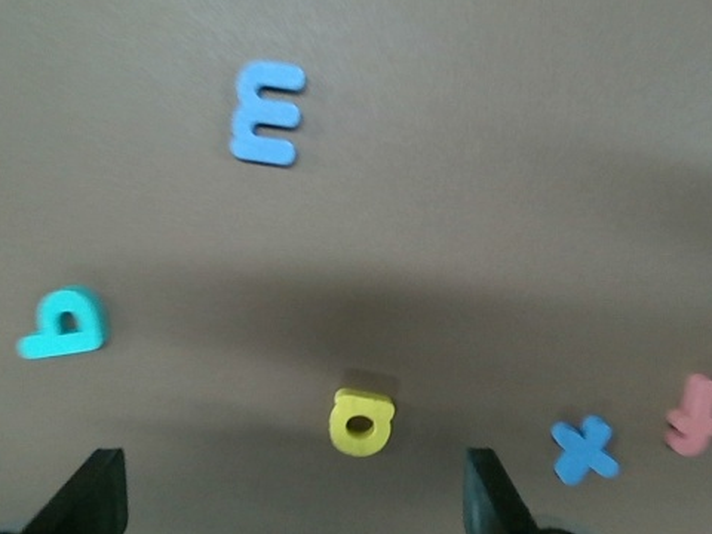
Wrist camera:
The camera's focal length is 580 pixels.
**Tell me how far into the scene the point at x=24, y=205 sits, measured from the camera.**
It's about 8.5 inches away.

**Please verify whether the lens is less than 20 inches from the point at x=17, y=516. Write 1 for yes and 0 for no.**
1

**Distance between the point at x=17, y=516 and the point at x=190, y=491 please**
My estimate is 2.9 inches.

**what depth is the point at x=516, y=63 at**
8.7 inches or so.

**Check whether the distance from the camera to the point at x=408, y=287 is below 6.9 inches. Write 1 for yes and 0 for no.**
0

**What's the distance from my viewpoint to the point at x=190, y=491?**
It's about 9.5 inches away.

